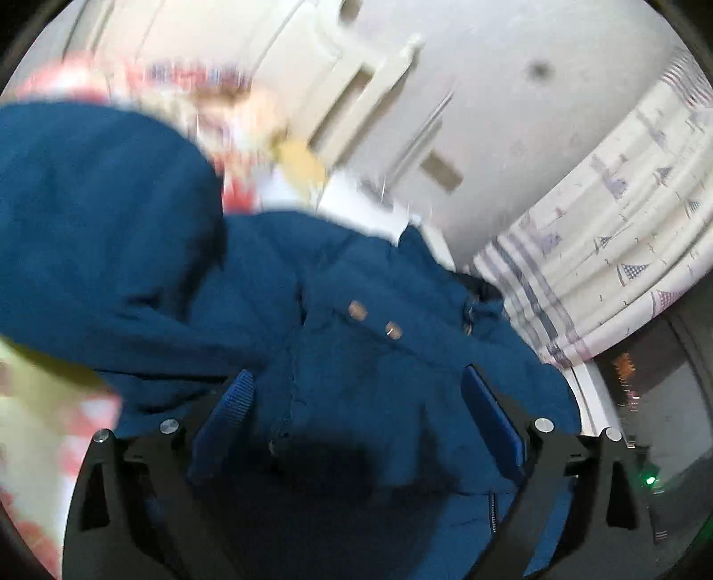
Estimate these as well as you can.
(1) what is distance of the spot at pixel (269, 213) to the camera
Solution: The camera is 231 mm from the spot at pixel (269, 213).
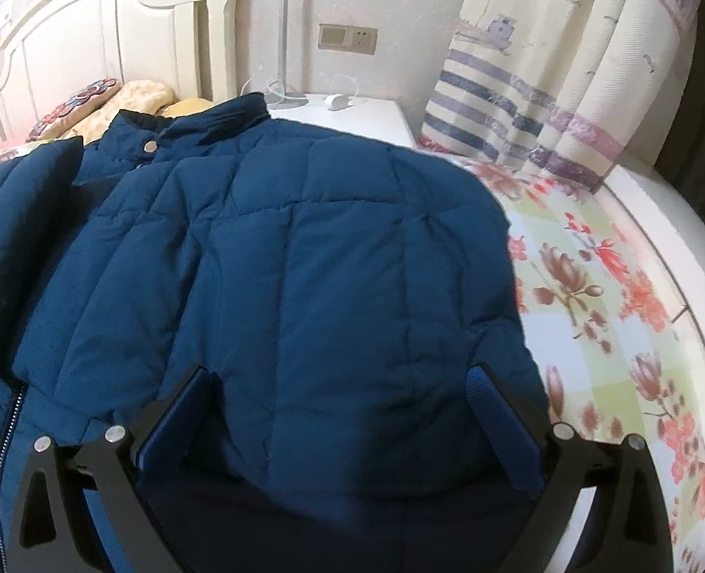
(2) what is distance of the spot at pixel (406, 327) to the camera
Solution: The camera is 112 mm from the spot at pixel (406, 327).
